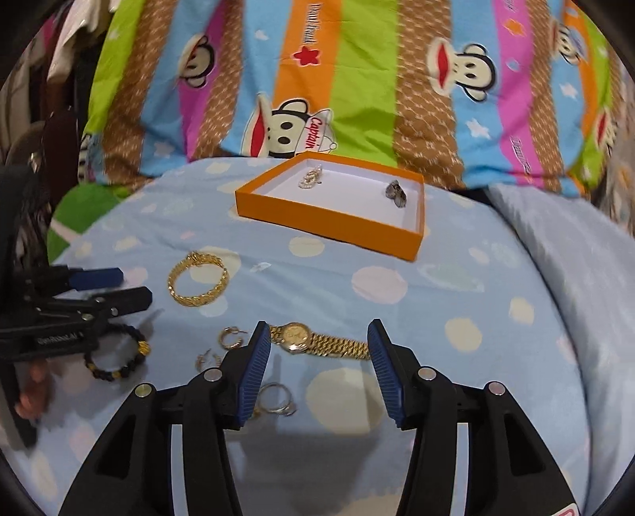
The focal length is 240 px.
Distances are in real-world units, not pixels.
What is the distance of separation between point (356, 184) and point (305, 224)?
15.8 centimetres

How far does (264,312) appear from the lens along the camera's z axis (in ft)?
0.585

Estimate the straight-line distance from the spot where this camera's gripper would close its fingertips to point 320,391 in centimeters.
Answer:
3.9

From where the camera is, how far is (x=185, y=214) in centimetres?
28.6

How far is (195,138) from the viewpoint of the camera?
1.769 feet

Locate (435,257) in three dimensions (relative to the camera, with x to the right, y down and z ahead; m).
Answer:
(0.122, -0.010, 0.239)

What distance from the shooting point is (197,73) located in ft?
1.582

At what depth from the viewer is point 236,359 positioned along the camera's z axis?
0.274ft

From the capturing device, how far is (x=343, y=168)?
15.56 inches

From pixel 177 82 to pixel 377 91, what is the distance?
52.6 cm

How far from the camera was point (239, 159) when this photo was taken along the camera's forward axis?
447mm

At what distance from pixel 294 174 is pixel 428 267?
26.2cm

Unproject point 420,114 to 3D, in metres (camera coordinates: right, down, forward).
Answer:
(0.219, -0.328, 0.423)

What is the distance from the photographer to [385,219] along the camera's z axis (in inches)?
11.52

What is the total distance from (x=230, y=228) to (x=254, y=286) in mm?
99

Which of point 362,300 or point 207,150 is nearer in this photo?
point 362,300

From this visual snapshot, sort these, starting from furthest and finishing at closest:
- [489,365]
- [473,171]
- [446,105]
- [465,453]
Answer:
[446,105]
[473,171]
[489,365]
[465,453]

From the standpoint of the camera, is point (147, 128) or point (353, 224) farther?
point (147, 128)

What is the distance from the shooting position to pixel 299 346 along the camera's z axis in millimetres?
154

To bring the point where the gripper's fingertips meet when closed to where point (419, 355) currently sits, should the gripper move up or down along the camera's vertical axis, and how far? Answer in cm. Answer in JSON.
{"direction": "down", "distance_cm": 2.5}

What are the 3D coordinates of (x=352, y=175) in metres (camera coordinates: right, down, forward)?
(0.056, -0.155, 0.394)

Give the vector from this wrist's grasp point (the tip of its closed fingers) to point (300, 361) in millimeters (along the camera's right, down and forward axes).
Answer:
(-13, 24, 21)

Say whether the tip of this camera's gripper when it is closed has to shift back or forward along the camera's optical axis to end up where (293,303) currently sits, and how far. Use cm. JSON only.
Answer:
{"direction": "forward", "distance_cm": 5.7}

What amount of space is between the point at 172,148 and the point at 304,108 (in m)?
0.390

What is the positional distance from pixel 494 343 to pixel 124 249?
39.4 centimetres

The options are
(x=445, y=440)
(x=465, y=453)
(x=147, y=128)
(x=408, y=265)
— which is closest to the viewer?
(x=445, y=440)

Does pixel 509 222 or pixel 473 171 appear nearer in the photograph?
pixel 509 222
